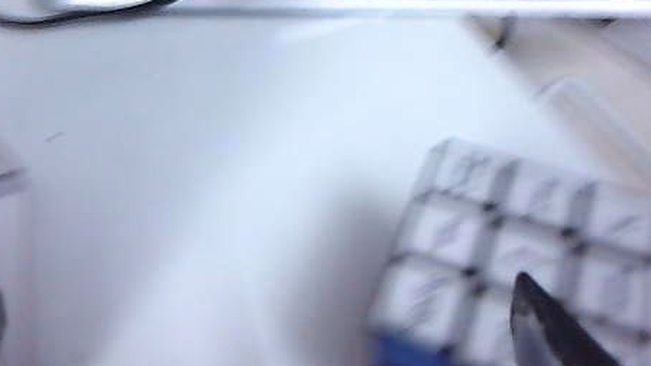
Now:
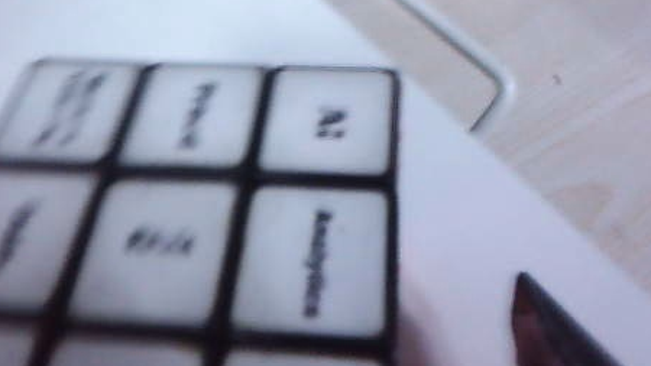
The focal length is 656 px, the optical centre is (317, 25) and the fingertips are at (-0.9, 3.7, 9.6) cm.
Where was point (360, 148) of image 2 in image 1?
[648, 238]
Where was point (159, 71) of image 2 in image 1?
[523, 165]
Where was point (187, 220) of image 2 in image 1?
[548, 250]
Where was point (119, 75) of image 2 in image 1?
[496, 161]
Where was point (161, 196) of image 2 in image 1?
[531, 233]
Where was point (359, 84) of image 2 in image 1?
[647, 201]
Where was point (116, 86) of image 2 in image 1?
[495, 166]
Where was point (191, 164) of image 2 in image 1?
[547, 221]
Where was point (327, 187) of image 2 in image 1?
[628, 254]
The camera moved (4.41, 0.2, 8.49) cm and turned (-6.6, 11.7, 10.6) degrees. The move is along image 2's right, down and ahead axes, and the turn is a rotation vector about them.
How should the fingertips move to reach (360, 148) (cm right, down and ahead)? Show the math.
In image 1: (648, 238)
Lens distortion: small
Without the rotation = (648, 238) rotated by (6.6, -11.7, -10.6) degrees = (511, 98)
Disparity in x = 511 - 360 = 151 px
Pixels from centre = 511 - 317 = 194 px
Depth = (focal length * move right - pixels from centre * move ahead) / disparity = (656 * 4.41 - 194 * 8.49) / 151 = (2892.96 - 1647.06) / 151 = 1245.9 / 151 = 8.3 cm
Right of the camera = (x - centre x) * depth / focal length = (360 - 317) * 8.3 / 656 = 0.5 cm
Down from the camera = (y - centre y) * depth / focal length = (148 - 25) * 8.3 / 656 = 1.6 cm
Offset = (right, down, depth) - fingertips = (0.5, 1.6, 8.3) - (-0.9, 3.7, 9.6) = (1.4, -2.1, -1.3) cm
Between the fingers? no
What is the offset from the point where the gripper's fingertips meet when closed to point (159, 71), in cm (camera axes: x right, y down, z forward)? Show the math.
In image 1: (523, 165)
Lens distortion: small
Without the rotation = (523, 165) rotated by (6.6, -11.7, -10.6) degrees = (395, 58)
Disparity in x = 395 - 159 = 236 px
Pixels from centre = 395 - 317 = 78 px
Depth = (focal length * move right - pixels from centre * move ahead) / disparity = (656 * 4.41 - 78 * 8.49) / 236 = (2892.96 - 662.22) / 236 = 2230.74 / 236 = 9.5 cm
Right of the camera = (x - centre x) * depth / focal length = (159 - 317) * 9.5 / 656 = -2.3 cm
Down from the camera = (y - centre y) * depth / focal length = (71 - 25) * 9.5 / 656 = 0.7 cm
Offset = (right, down, depth) - fingertips = (-2.3, 0.7, 9.5) - (-0.9, 3.7, 9.6) = (-1.4, -3.0, -0.1) cm
Between the fingers? no
